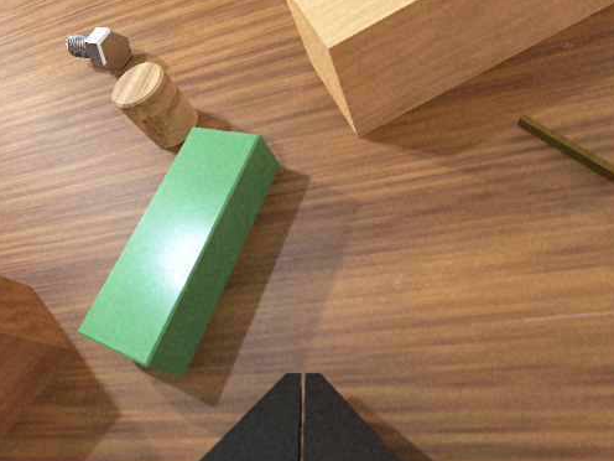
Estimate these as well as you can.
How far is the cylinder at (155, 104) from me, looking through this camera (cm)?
about 15.7 centimeters
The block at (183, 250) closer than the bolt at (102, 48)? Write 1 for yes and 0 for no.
1
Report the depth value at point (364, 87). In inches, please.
about 5.1 inches
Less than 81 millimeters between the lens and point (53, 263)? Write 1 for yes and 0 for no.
0
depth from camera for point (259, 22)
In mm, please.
about 198 millimeters
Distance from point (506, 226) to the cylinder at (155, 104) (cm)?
about 13.2 centimeters
